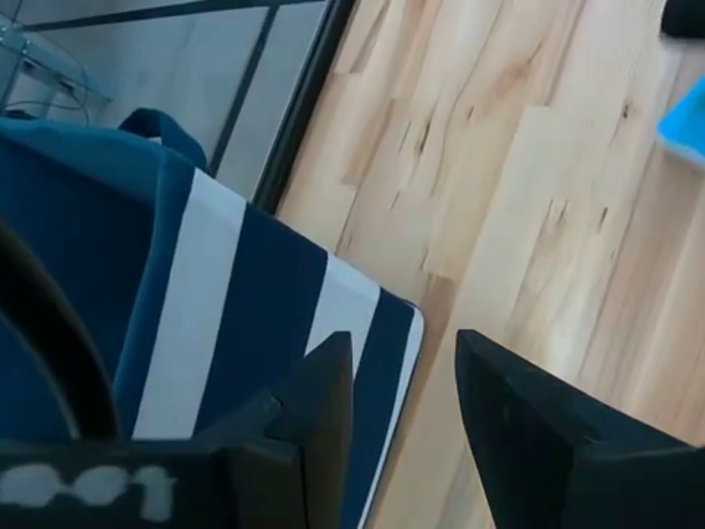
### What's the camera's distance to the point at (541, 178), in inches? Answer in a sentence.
The estimated depth of the point at (541, 178) from the camera is 13.9 inches.

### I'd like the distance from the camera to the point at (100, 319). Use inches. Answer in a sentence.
As far as I can tell, the point at (100, 319) is 15.7 inches from the camera.

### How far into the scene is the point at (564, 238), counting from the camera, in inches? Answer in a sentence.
From the viewpoint of this photo, the point at (564, 238) is 13.1 inches away.

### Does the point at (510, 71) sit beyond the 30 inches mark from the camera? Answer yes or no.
No

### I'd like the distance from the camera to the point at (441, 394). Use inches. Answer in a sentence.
The distance between the lens and the point at (441, 394) is 14.0 inches.

